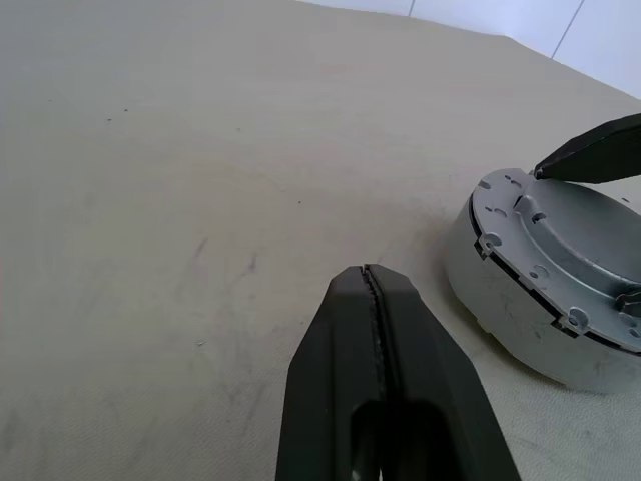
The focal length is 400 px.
farther from camera (the spot at column 302, row 208 vs the spot at column 523, row 221): The spot at column 302, row 208.
farther from viewpoint the spot at column 598, row 274 vs the spot at column 262, row 189: The spot at column 262, row 189.
depth of the spot at column 136, row 284: 0.14 metres.
the spot at column 285, row 335 z distance from camera: 0.13 metres.
the spot at column 219, row 431 distance from viewpoint: 0.11 metres.
the spot at column 523, row 221 to the spot at column 136, row 284 dist: 0.14 metres.
